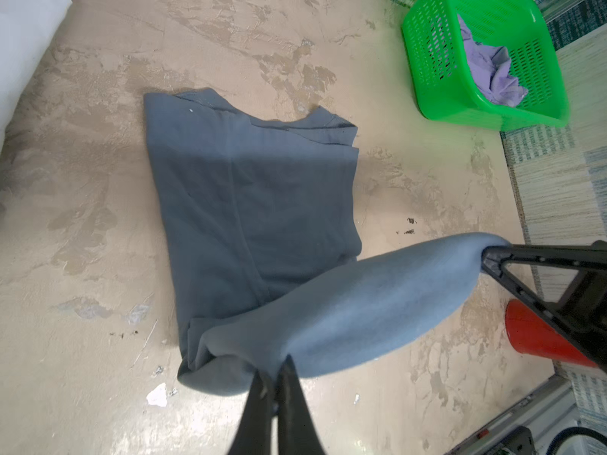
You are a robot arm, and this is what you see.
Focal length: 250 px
Question: Please verify whether the lens is less than 7.8 inches from the point at (188, 75).
A: No B: Yes
Answer: A

Question: Compute the depth of the point at (36, 165) in camera coordinates.
A: 7.4 inches B: 1.5 inches C: 0.7 inches D: 3.4 inches
Answer: A

Question: Depth-wise, the point at (205, 195) or the point at (428, 200): which comes first?
A: the point at (205, 195) B: the point at (428, 200)
Answer: A

Question: Depth estimate for the point at (154, 242), please.
A: 1.6 inches B: 5.1 inches C: 2.9 inches D: 9.0 inches
Answer: D

Question: For my depth test, please say which of the point at (57, 77) and the point at (210, 69) is the farther object.
A: the point at (57, 77) B: the point at (210, 69)
Answer: B

